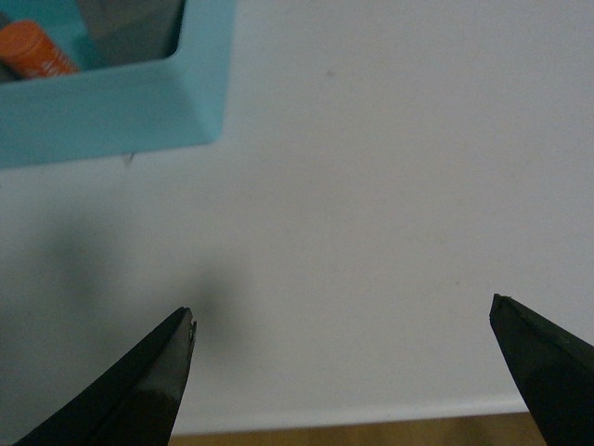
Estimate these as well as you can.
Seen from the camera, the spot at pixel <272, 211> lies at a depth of 0.312 metres.
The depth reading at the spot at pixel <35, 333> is 0.299 metres.
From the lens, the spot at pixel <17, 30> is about 0.331 metres away.
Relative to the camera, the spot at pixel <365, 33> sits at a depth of 0.383 metres.
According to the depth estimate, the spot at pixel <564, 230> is 0.269 metres from the camera.
